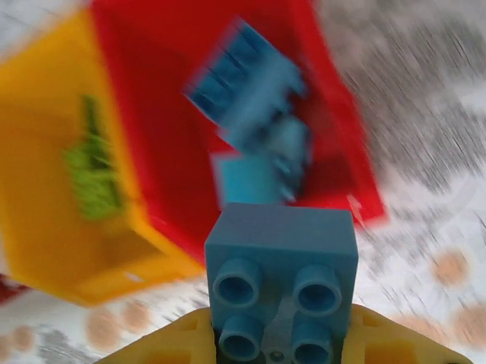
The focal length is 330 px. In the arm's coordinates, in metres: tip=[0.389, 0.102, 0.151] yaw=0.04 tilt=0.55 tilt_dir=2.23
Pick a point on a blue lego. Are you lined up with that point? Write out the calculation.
Blue lego: at (281, 282)
Going straight down, the gripper lands at: (276, 327)
Gap right in the image ~ 0.009 m
Gap up in the image ~ 0.019 m
Image right, in the arm's axes = (cos(yaw), sin(yaw)) = (cos(0.04), sin(0.04)) = (0.999, 0.040)
Image up, in the arm's axes = (-sin(yaw), cos(yaw)) = (-0.040, 0.999)
Move = gap right * image right + gap up * image up = 0.009 * (0.999, 0.040) + 0.019 * (-0.040, 0.999) = (0.008, 0.019) m
Target = tip + move = (0.389, 0.102) + (0.008, 0.019) = (0.397, 0.121) m
Distance to move = sqrt(0.008**2 + 0.019**2) = 0.021 m
Lined up (within 0.02 m)? 0.021 >= 0.02, so no
